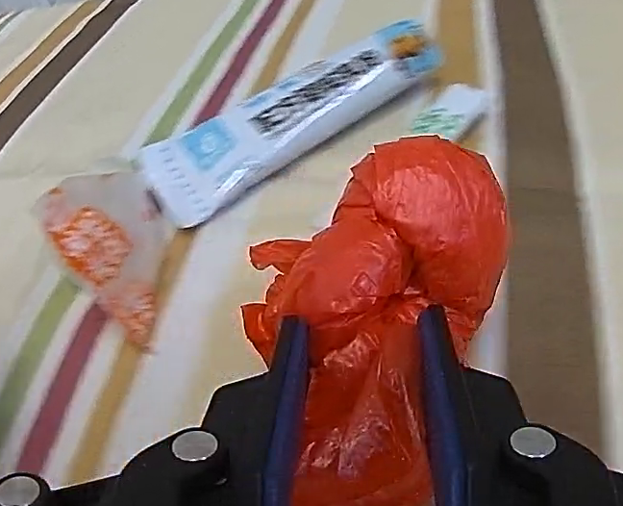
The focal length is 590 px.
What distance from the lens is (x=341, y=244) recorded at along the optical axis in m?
0.12

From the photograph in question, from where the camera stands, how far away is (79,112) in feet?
0.98

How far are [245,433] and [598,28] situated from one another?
0.29 meters

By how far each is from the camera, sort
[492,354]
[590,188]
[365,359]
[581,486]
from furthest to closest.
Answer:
[590,188], [492,354], [365,359], [581,486]

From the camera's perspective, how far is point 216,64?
30.8 cm

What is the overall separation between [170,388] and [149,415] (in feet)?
0.04

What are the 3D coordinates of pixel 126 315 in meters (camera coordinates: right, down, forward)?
(-0.057, 0.020, 0.176)

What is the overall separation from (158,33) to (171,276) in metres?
0.22

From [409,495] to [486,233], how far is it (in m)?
0.06

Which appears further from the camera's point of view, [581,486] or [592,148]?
[592,148]

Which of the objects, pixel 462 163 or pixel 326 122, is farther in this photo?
pixel 326 122

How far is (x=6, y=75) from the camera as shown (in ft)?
1.18

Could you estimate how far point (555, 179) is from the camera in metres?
0.20

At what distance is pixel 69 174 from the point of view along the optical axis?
0.854 feet

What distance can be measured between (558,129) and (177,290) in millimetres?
160

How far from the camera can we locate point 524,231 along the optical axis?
189 mm

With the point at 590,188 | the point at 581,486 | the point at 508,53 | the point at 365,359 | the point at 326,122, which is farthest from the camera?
the point at 508,53

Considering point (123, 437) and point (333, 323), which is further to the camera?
point (123, 437)

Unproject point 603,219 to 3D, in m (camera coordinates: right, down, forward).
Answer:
(0.100, -0.010, 0.185)

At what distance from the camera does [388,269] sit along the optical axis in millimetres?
115

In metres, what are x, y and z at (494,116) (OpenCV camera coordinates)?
(0.076, -0.056, 0.234)

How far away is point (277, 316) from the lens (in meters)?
0.12

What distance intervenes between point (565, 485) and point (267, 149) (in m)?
0.18
